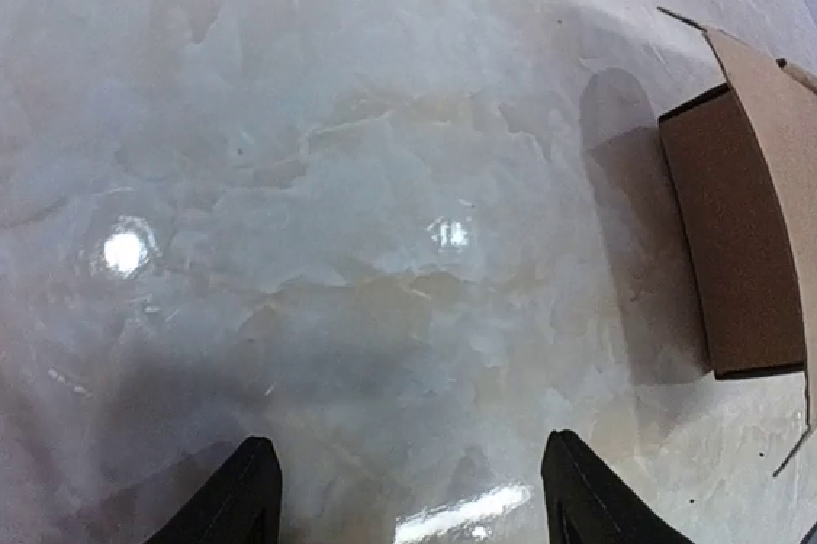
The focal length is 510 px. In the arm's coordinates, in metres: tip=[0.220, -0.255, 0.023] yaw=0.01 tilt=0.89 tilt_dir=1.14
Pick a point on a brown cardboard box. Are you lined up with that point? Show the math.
Brown cardboard box: at (781, 324)
Where the gripper would land, going straight down: (374, 448)
Gap right in the picture: about 0.131 m
Gap up in the picture: about 0.021 m
Picture right, in the arm's axes = (cos(yaw), sin(yaw)) = (cos(0.01), sin(0.01)) = (1.000, 0.010)
Picture up, in the arm's axes = (-sin(yaw), cos(yaw)) = (-0.010, 1.000)
Move = gap right * picture right + gap up * picture up = 0.131 * (1.000, 0.010) + 0.021 * (-0.010, 1.000) = (0.131, 0.022) m
Target = tip + move = (0.220, -0.255) + (0.131, 0.022) = (0.351, -0.233) m
Length of the move = sqrt(0.131^2 + 0.022^2) = 0.133 m
Lined up (within 0.02 m)? 0.133 >= 0.02, so no
